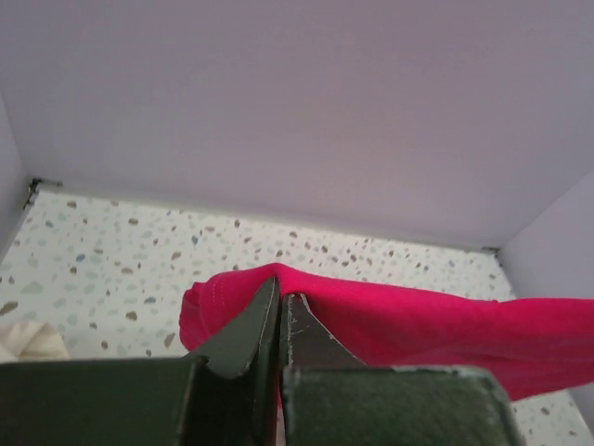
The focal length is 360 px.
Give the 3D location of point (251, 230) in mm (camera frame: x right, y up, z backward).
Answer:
(-111, -11, -789)

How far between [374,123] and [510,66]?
0.249 m

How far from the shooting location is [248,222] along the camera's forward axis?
0.803 m

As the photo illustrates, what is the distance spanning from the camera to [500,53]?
602mm

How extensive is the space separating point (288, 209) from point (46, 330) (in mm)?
524

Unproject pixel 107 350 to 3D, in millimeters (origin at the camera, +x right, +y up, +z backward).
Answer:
(-297, -189, -544)

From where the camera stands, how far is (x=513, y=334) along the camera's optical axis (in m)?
0.162

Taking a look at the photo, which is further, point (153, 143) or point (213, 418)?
point (153, 143)

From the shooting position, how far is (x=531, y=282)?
3.123 ft

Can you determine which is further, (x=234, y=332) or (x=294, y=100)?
(x=294, y=100)

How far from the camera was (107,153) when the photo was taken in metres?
0.682

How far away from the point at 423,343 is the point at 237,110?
572mm

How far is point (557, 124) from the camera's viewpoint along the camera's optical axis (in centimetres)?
72.6

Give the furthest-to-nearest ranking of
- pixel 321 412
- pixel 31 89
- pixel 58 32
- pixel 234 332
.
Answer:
pixel 31 89, pixel 58 32, pixel 234 332, pixel 321 412

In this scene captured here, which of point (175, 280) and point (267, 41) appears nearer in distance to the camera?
point (267, 41)

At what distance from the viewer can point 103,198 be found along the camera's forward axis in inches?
28.39

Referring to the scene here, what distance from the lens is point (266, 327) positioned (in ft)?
0.306

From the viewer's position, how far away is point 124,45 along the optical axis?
21.32 inches

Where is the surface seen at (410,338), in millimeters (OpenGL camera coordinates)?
(46, -48, -153)

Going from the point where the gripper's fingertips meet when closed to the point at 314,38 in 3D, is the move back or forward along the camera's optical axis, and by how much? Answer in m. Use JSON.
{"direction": "forward", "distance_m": 0.410}

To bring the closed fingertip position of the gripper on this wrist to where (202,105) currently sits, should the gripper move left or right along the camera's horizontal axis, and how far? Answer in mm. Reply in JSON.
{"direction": "left", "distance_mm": 166}

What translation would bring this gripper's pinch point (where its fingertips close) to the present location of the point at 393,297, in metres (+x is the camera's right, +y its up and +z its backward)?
(0.046, -0.006, -0.003)

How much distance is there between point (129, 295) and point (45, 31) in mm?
417

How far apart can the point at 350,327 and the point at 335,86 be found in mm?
554

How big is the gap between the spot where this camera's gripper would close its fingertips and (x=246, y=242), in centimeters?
62.5

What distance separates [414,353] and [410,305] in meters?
0.024

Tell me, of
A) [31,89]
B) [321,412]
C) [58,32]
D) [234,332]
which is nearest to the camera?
[321,412]
